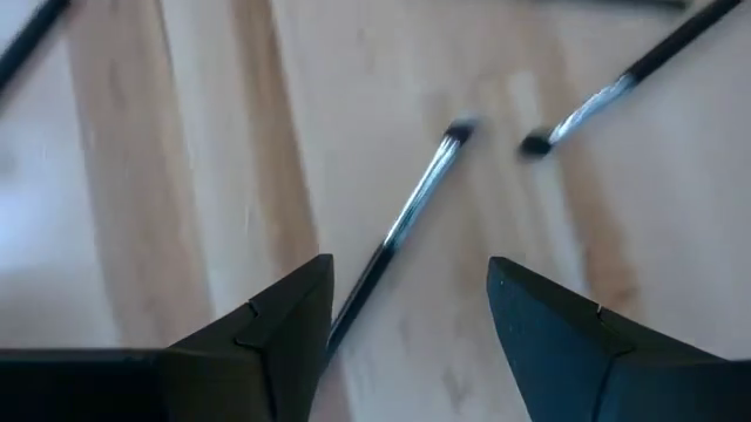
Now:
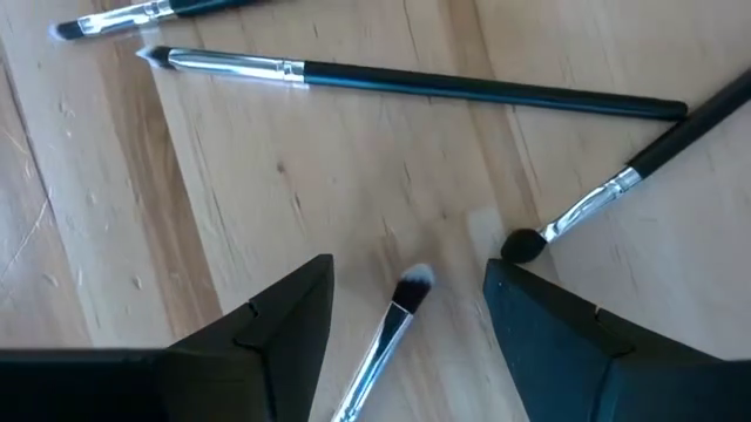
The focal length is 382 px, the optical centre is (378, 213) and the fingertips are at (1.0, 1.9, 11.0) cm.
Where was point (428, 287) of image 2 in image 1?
[472, 129]
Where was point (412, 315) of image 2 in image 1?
[459, 143]
